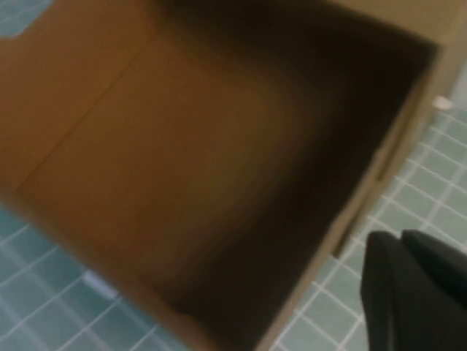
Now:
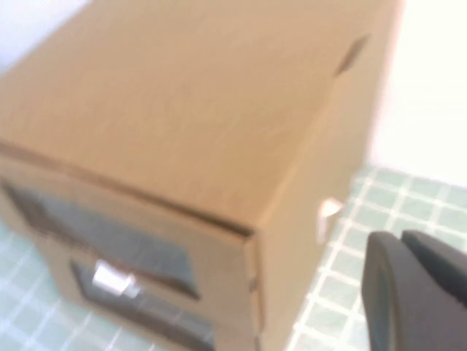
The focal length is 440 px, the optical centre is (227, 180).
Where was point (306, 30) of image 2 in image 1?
out of view
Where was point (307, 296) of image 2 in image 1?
[376, 202]
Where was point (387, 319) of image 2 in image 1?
on the gripper
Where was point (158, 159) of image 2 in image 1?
out of view
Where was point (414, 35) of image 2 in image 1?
out of view
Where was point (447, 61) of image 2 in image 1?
out of view
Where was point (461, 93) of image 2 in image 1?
out of view
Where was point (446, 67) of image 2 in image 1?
out of view
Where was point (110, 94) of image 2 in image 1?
out of view
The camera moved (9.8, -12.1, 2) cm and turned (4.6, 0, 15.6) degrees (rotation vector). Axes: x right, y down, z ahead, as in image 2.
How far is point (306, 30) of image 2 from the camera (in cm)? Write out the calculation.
Match in image 1: out of view, so can't triangulate
Estimated depth ≈ 40.6 cm
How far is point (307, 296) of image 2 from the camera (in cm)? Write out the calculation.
Match in image 1: (376, 202)
Lens distortion: small
Corrected for the turn = (376, 202) rotated by (-4.6, 0, -15.6) degrees = (382, 196)
Disparity in y = 196 - 296 = -100 px
Pixels from centre = 196 - 180 = 16 px
Depth = (focal length × move down - pixels from centre × move ahead) / disparity = (440 × (-12.1) - 16 × 2) / (-100) = (-5324 - 32) / (-100) = -5356 / (-100) = 53.6 cm
